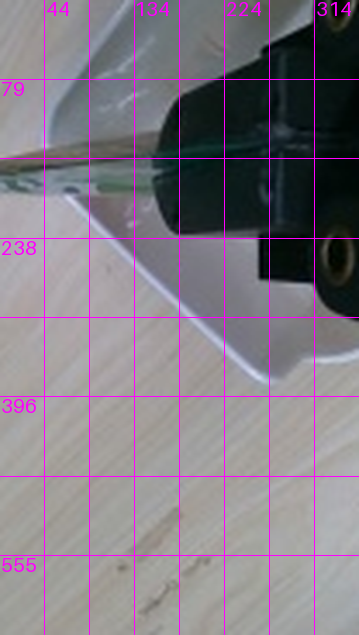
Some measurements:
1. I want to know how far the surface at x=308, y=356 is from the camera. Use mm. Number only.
286
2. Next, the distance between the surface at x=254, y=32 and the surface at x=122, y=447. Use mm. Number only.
206
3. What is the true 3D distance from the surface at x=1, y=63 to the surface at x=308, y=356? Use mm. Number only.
203
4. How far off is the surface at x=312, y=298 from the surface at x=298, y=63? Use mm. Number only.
264
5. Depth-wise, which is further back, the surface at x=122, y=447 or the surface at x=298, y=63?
surface at x=122, y=447
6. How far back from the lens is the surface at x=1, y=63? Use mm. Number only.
352
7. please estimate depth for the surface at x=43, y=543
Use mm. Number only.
406
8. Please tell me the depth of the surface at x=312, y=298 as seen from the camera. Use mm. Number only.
334
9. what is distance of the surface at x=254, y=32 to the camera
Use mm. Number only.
311
